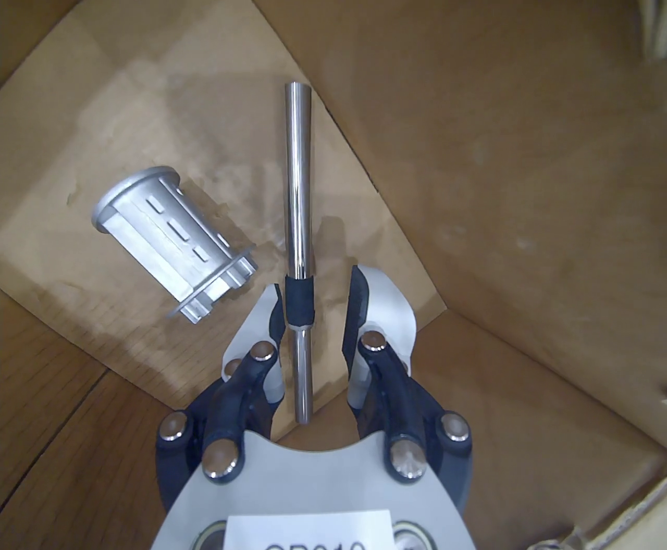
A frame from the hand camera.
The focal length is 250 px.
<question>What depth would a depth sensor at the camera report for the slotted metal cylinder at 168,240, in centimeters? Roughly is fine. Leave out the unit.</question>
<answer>12</answer>
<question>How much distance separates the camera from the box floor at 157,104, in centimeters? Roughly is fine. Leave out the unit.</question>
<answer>13</answer>
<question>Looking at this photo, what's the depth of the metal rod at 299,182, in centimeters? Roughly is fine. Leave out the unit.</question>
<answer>14</answer>
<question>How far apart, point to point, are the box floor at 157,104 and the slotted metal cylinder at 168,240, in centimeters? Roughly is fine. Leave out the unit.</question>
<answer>8</answer>
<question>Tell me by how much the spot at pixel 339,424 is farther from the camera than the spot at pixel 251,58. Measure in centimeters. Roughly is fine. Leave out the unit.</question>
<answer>6</answer>
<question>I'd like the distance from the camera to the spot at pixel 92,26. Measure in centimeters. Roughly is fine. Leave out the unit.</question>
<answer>12</answer>
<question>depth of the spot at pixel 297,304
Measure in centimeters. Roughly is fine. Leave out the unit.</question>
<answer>16</answer>
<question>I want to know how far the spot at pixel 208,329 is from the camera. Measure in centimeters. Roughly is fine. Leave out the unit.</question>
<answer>18</answer>
